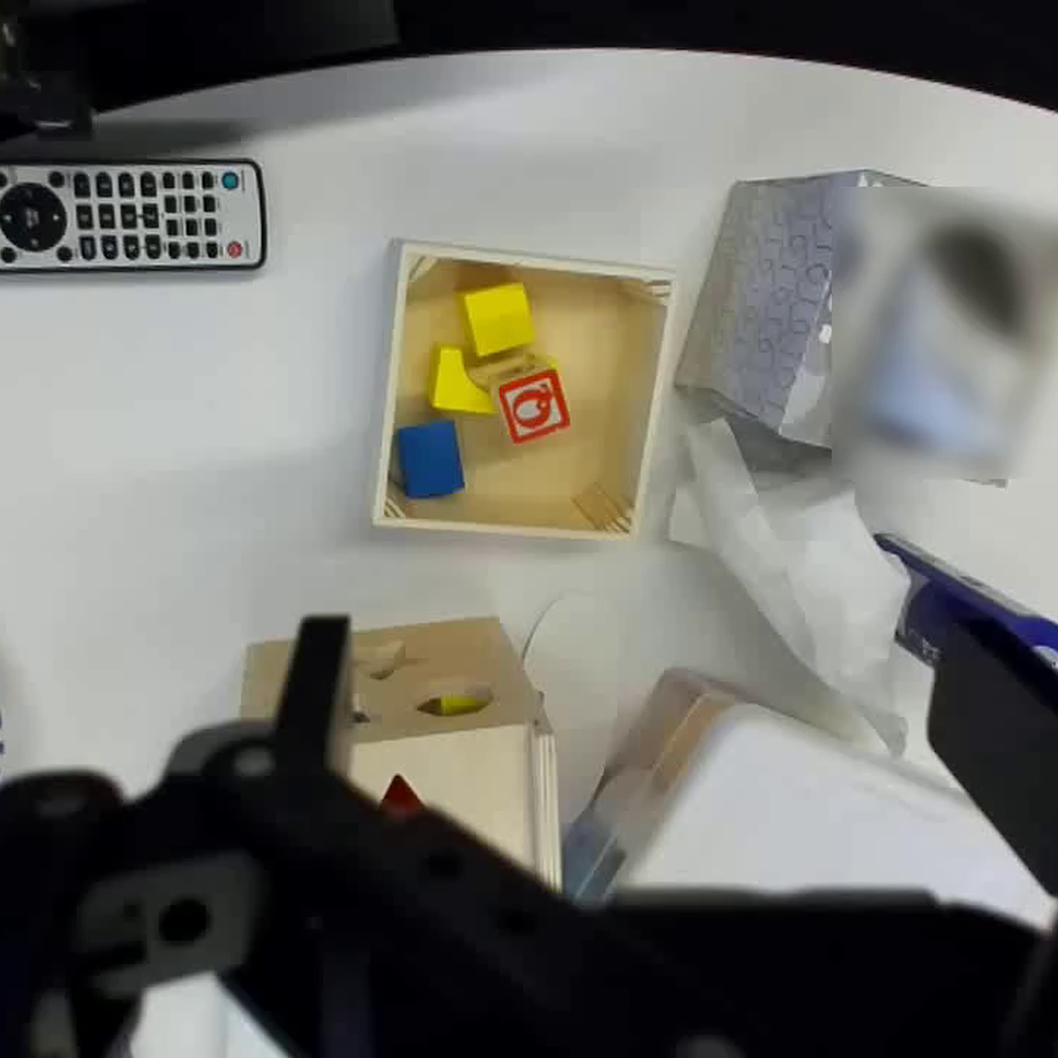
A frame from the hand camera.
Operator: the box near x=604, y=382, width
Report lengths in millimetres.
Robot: About 135 mm.
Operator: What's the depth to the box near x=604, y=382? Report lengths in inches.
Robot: About 22.2 in.
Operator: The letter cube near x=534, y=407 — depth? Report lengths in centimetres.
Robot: About 50.0 cm.
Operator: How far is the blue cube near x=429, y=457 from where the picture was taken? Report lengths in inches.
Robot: About 21.3 in.
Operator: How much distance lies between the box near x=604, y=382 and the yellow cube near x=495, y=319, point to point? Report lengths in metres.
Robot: About 0.088 m.
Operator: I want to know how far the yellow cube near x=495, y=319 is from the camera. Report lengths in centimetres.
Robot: About 50.4 cm.
